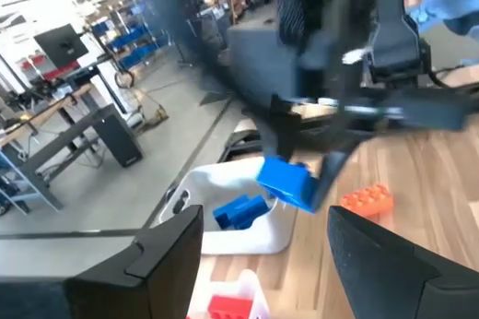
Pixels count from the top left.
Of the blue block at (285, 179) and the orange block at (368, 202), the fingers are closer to the blue block.
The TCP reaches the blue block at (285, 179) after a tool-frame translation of 2.0 cm right, 2.6 cm down and 10.4 cm forward.
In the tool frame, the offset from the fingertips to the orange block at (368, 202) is 15.8 cm right, 12.4 cm down and 26.5 cm forward.
